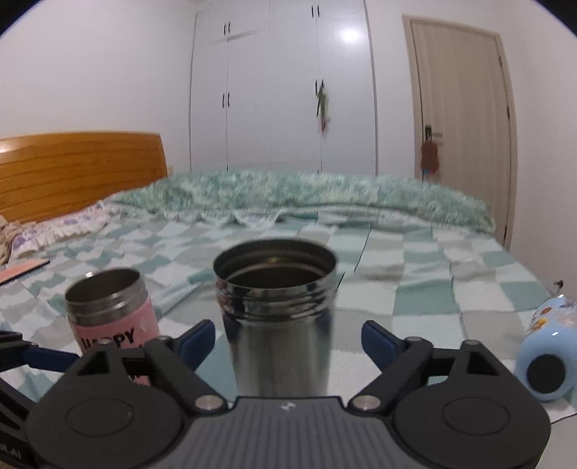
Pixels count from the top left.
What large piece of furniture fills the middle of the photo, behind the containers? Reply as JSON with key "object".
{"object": "bed"}
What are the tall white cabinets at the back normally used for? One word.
storage
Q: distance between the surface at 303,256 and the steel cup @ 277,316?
~4.6 centimeters
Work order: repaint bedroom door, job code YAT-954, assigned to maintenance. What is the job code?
YAT-954
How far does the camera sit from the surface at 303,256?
~15.1 centimeters
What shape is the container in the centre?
Cylindrical, with an open round top
